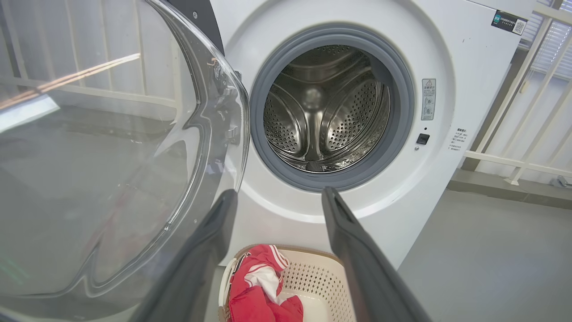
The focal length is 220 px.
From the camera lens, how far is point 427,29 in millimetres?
362

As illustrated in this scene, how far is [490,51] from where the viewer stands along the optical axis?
1.202 ft

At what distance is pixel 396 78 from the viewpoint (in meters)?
0.397

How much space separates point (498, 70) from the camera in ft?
1.241

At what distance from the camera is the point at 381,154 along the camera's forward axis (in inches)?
18.48

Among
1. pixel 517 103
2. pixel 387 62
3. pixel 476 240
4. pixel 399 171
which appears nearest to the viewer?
pixel 387 62

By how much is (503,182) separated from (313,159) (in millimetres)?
1430

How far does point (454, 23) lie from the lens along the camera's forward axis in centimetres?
35.2

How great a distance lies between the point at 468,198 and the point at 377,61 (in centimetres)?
118.5

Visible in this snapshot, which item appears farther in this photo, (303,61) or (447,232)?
(447,232)

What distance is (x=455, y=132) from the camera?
429 mm

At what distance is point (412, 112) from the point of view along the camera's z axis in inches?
16.78

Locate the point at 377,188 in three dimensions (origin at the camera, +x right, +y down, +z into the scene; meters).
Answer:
(0.209, 0.074, 0.502)

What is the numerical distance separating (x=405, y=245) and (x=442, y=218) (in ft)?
1.920

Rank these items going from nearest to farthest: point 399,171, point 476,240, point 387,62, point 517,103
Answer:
point 387,62, point 399,171, point 476,240, point 517,103

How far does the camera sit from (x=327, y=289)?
55.2 centimetres

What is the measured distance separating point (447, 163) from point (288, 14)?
0.422 meters

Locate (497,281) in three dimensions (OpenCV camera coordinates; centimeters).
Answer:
(69.2, 40.8, 68.7)

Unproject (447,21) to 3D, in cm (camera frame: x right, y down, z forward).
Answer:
(26.6, -21.8, 35.0)

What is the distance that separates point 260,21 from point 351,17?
14.9cm

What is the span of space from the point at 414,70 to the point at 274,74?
250mm
